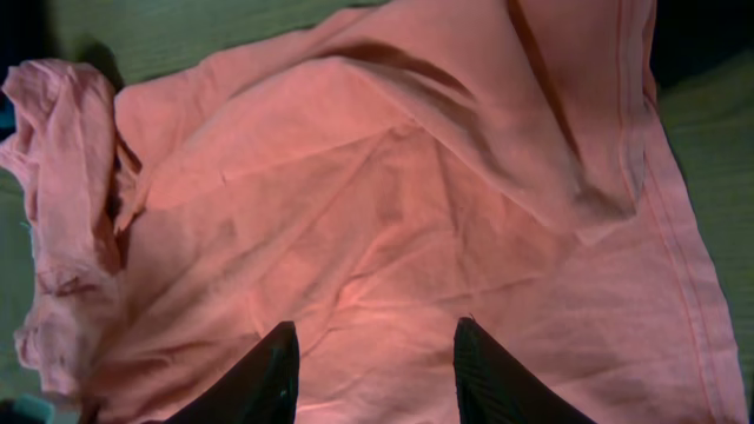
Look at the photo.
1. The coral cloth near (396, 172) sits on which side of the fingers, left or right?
Right.
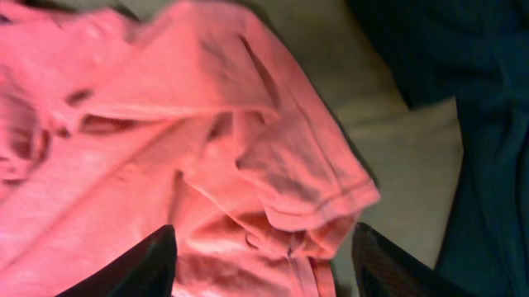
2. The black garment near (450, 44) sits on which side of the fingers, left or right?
Right.
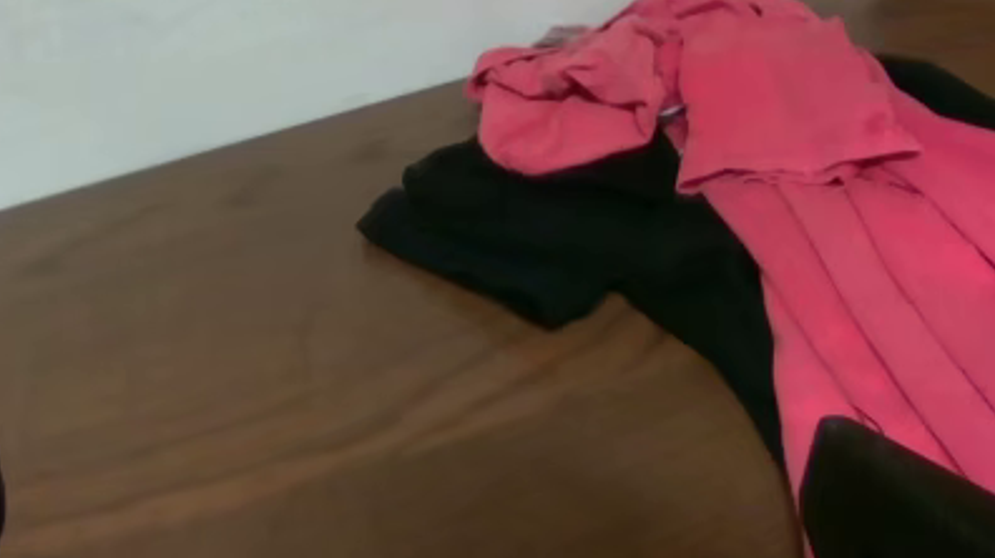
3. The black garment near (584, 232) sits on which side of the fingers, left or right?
Right.
